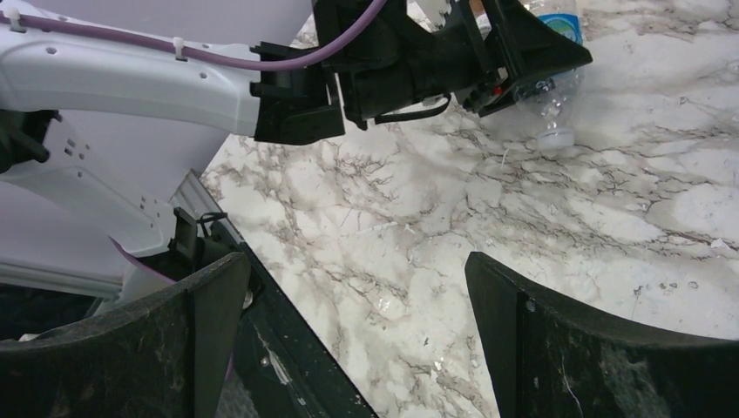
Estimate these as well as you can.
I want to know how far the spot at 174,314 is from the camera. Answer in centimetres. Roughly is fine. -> Estimated at 9 centimetres.
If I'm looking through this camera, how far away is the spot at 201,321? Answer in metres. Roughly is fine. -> I'd estimate 0.11 metres.
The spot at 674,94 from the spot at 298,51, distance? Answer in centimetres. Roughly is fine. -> roughly 34 centimetres
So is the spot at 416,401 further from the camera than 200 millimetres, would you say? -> Yes.
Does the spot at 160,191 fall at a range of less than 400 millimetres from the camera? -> No.
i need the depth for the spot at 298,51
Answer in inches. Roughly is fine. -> Around 13 inches.
